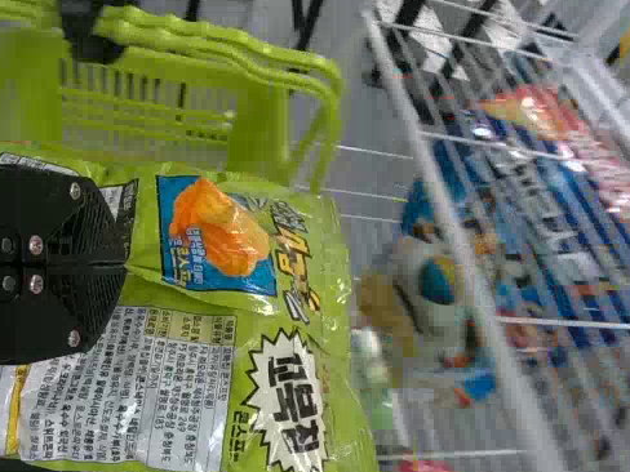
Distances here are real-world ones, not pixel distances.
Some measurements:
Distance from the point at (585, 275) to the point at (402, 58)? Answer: It's about 223.0 cm.
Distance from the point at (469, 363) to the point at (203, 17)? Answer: It's about 202.9 cm.
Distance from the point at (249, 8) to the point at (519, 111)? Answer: It's about 202.8 cm.
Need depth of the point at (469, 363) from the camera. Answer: Roughly 48.1 cm.
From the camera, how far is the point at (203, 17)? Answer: About 212.2 cm.
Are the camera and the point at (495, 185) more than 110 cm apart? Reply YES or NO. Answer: NO
